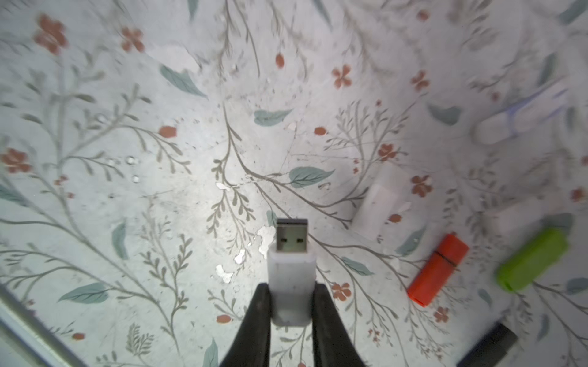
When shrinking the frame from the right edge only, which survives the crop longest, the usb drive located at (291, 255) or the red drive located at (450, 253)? the usb drive
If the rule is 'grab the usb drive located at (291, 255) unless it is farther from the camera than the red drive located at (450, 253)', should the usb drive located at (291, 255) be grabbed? yes
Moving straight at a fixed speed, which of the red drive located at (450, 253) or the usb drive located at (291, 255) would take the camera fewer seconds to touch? the usb drive
